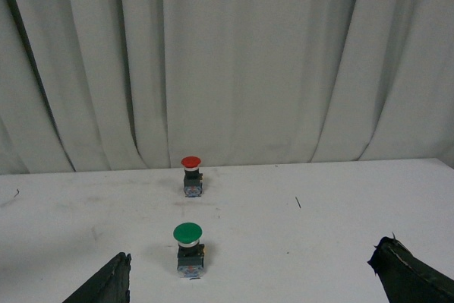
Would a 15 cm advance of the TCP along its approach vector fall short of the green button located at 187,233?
yes

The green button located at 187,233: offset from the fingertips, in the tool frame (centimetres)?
4.8 cm left; 18.5 cm down; 23.9 cm forward

